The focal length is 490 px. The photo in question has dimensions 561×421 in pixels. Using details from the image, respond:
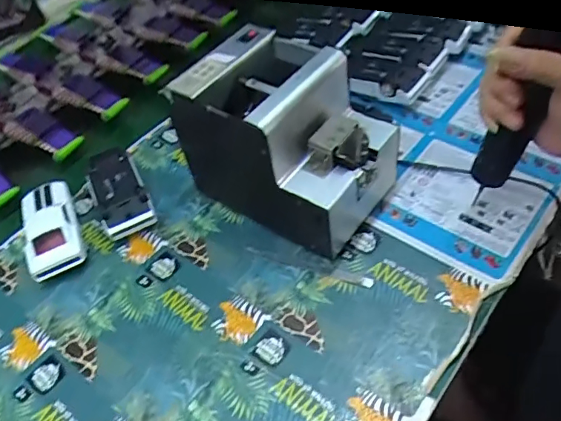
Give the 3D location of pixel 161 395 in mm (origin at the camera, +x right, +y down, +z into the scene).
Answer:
(-100, 156, 413)

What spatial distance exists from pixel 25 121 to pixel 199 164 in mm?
321

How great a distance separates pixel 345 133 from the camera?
438mm

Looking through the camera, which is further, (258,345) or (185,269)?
(185,269)

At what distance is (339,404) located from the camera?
1.275 ft

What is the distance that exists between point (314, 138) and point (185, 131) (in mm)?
130

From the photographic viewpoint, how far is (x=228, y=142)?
446mm

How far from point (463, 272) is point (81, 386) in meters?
0.35

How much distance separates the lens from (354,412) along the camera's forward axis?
1.256ft

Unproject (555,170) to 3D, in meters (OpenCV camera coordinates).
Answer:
(0.284, -0.041, 0.507)

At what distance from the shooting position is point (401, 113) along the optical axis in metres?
0.61

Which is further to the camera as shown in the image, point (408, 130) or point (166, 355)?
point (408, 130)

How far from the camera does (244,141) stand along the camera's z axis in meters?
0.42

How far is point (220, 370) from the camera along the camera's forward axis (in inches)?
16.58

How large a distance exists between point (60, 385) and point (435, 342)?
326 millimetres

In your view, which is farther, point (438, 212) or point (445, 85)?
point (445, 85)

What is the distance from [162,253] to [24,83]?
1.383ft

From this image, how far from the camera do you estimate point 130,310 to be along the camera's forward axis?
47.4 centimetres

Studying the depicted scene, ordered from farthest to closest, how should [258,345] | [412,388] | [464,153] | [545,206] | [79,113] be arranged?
1. [79,113]
2. [464,153]
3. [545,206]
4. [258,345]
5. [412,388]

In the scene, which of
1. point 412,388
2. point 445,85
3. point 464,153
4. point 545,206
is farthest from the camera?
point 445,85

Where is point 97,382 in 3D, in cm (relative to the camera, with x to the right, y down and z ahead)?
(-16.0, 15.0, 42.8)

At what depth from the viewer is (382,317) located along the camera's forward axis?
432mm

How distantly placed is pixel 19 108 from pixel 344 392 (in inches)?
23.11
